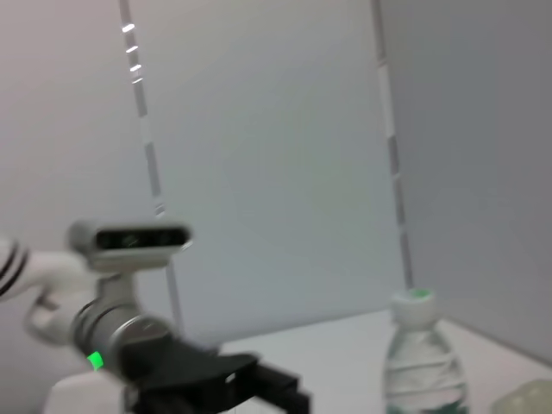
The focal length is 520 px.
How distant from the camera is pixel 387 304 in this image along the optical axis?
92.0 centimetres

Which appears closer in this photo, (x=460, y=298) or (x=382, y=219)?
(x=460, y=298)

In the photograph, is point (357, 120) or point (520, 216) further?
point (357, 120)

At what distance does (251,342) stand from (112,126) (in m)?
0.400

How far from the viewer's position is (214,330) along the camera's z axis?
2.830 ft

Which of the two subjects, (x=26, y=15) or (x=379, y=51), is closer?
(x=26, y=15)

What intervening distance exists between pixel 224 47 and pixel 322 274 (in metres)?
0.406

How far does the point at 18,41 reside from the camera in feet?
2.487

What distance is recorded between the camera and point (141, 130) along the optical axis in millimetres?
808

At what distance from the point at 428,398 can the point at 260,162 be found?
55.0 centimetres

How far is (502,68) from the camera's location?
62.5 cm

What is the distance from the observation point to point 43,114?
0.774 meters

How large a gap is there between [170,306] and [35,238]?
0.227 meters

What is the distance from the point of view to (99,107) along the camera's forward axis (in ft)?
2.596

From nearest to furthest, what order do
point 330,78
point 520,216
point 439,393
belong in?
point 439,393 → point 520,216 → point 330,78

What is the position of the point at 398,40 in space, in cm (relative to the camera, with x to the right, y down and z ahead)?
(18.3, -26.4, 82.5)

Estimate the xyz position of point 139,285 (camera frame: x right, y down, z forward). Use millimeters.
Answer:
(-226, 122, 833)

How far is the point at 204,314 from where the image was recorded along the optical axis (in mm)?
857

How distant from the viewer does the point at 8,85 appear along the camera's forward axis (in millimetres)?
759

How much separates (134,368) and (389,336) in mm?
509

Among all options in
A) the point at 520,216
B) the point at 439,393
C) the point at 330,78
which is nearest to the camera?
the point at 439,393

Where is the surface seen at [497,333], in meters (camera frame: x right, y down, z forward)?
(0.294, 0.171, 0.719)

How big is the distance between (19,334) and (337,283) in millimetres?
501
